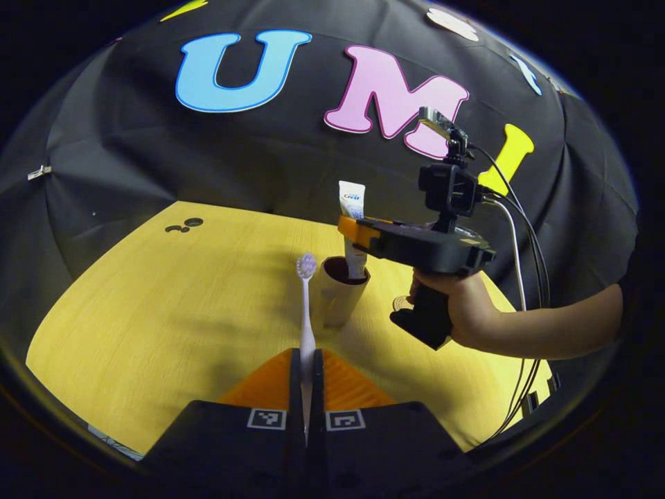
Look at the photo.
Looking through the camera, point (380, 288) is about 0.468 m away.
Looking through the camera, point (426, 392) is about 0.253 m away.
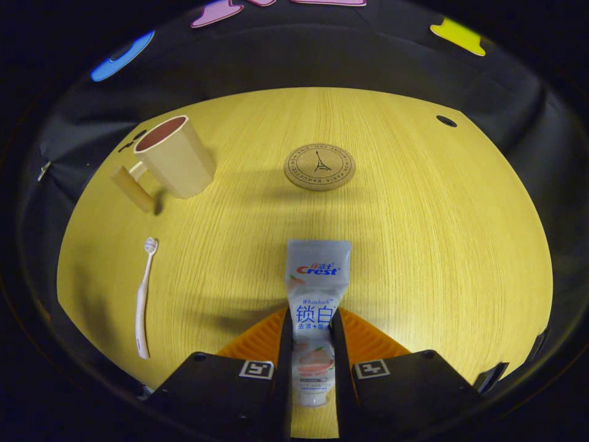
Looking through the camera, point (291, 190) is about 0.235 m away.
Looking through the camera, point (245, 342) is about 0.093 m away.
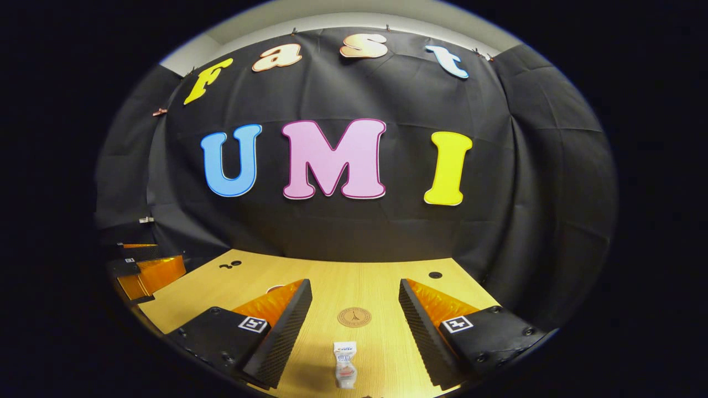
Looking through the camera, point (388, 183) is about 0.605 m away.
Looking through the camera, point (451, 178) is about 0.582 m away.
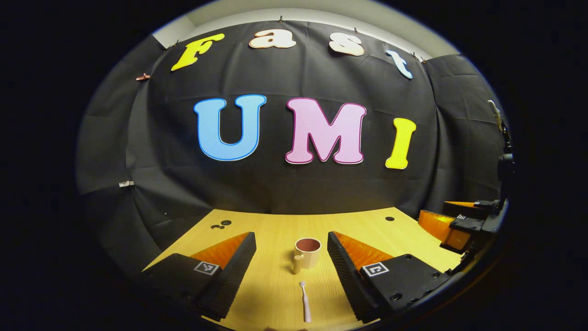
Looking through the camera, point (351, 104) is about 0.542 m away.
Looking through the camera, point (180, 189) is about 0.575 m away.
